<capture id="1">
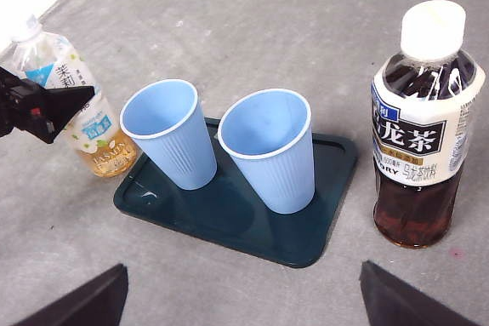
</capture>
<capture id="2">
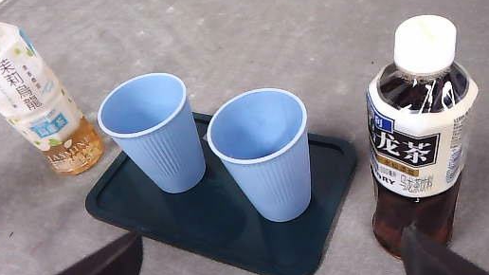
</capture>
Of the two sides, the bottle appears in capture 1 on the right.
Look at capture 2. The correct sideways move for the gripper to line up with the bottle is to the left.
